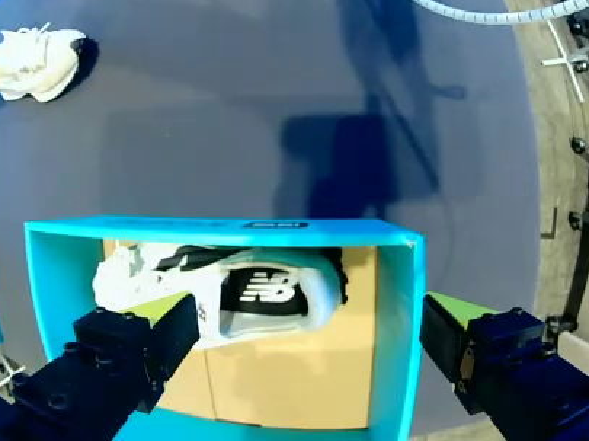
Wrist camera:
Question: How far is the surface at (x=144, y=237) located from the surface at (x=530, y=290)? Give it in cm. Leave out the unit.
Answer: 45.9

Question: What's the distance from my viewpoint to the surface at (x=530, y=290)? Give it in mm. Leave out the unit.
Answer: 328

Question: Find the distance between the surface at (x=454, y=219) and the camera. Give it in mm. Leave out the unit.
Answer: 331

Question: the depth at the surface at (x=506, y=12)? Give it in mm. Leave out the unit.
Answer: 301

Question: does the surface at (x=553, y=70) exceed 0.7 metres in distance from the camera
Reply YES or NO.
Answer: YES

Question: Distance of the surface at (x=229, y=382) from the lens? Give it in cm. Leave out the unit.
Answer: 36.2

